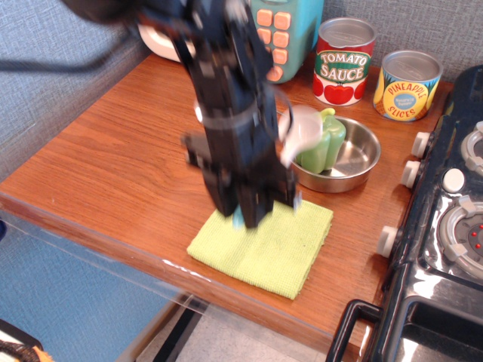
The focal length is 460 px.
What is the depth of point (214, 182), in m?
0.338
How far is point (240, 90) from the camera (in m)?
0.275
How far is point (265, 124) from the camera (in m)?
0.312
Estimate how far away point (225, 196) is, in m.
0.356
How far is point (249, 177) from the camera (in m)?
0.331
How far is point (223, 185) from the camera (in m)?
0.348
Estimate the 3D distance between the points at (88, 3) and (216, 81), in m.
0.100
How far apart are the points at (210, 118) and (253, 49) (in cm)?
4.9
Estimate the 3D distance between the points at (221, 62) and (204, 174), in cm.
10.1
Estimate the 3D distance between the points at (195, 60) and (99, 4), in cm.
9.6
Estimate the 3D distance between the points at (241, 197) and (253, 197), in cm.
6.0
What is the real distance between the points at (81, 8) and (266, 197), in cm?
18.0
